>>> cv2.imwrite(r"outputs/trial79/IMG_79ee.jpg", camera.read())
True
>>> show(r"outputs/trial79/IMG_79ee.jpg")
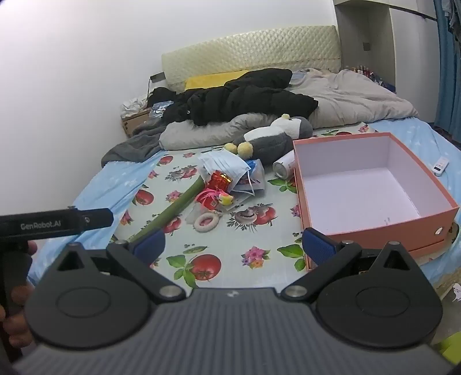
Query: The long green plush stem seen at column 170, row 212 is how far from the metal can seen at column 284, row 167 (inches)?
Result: 13.5 inches
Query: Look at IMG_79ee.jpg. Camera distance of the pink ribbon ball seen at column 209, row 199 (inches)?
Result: 22.3 inches
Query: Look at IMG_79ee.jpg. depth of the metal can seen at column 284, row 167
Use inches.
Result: 23.4 inches
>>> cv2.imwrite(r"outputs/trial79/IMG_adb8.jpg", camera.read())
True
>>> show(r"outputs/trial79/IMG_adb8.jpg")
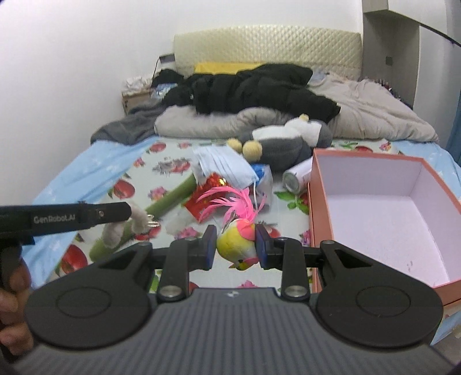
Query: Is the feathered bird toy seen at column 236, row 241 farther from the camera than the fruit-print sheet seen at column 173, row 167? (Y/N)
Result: N
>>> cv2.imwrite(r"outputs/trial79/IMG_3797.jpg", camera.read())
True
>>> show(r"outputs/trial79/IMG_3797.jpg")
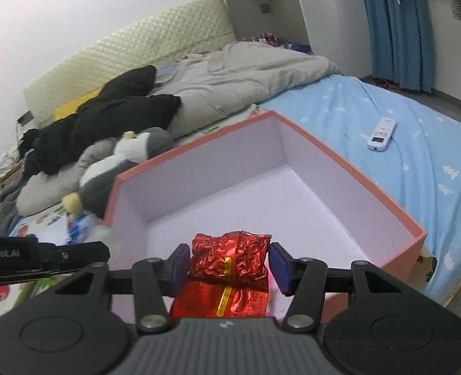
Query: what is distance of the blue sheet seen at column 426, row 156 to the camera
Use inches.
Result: 14.3 inches
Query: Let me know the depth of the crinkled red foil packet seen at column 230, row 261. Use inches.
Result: 5.0 inches
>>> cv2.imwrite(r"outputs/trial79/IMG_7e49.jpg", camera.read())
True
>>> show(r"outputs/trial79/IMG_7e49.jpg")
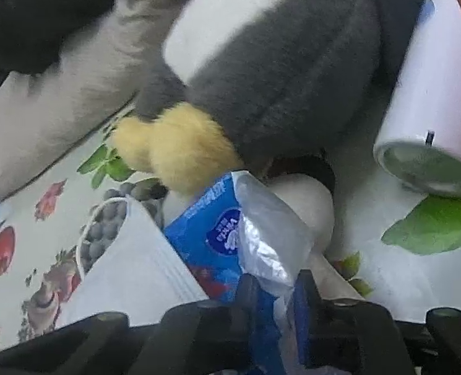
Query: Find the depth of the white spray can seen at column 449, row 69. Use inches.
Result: 7.8 inches
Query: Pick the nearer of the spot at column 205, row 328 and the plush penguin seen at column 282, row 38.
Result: The spot at column 205, row 328
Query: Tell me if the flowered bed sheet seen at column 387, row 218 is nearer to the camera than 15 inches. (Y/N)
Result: Y
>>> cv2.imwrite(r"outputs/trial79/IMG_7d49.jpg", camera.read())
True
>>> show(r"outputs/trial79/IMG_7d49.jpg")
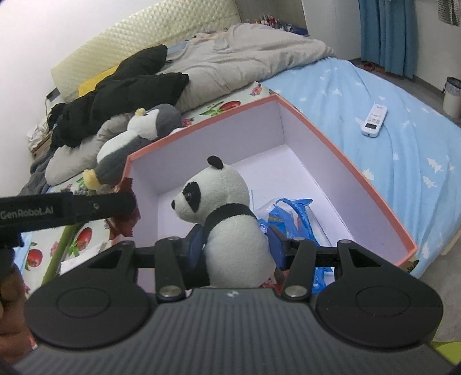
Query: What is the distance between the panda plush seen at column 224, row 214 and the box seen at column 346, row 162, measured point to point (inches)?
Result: 6.4 inches
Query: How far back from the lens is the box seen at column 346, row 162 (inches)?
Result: 8.6 inches
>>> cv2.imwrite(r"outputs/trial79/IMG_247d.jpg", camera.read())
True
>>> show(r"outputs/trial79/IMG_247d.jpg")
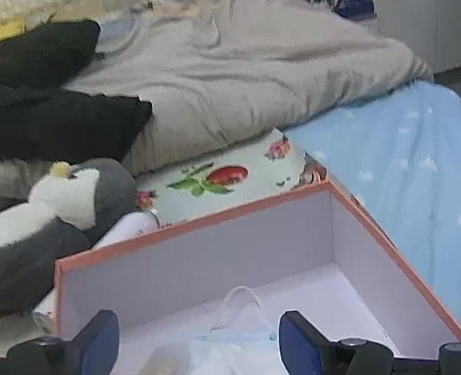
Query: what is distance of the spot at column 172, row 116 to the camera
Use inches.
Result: 31.1 inches
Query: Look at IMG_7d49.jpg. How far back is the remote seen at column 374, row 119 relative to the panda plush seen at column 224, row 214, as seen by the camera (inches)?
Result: 10.5 inches
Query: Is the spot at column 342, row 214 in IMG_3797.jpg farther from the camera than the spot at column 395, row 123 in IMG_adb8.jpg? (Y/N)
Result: N
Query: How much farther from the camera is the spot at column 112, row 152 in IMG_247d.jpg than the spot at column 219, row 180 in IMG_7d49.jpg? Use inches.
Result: 22.6 inches
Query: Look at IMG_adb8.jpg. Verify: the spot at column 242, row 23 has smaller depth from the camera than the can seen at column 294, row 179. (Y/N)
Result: N
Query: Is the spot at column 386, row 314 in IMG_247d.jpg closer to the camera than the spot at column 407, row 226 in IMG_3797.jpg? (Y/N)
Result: N
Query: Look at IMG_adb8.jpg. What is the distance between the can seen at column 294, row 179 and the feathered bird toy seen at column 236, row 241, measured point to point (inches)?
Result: 15.0 inches
